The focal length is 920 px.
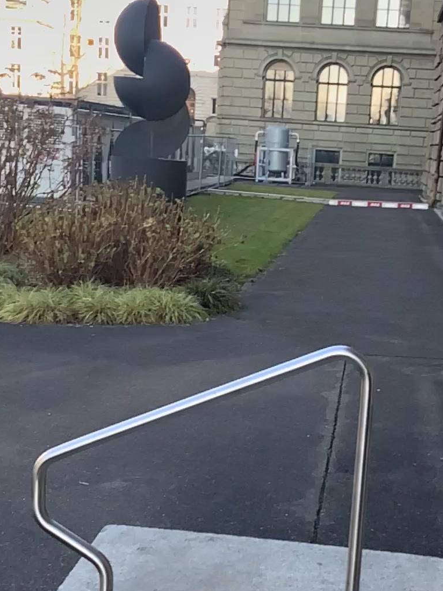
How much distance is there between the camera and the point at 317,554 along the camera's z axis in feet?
11.5

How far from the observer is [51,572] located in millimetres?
4156

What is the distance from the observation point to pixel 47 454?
8.93 feet

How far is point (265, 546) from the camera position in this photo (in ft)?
11.6
